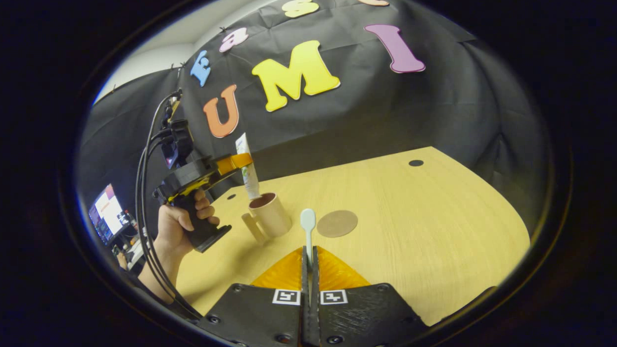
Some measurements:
[request] Find the depth of the point at column 315, row 82.
a) 53 cm
b) 37 cm
[reply] a
[request] what depth is the point at column 346, row 63 at
a) 27 cm
b) 45 cm
c) 16 cm
d) 9 cm
[reply] b
[request] Tell me the distance from the camera to the point at column 331, row 114.
a) 231 cm
b) 56 cm
c) 114 cm
d) 468 cm
[reply] b
[request] From this vantage point, how far off is the point at column 296, row 135?
a) 35 cm
b) 117 cm
c) 213 cm
d) 64 cm
[reply] d
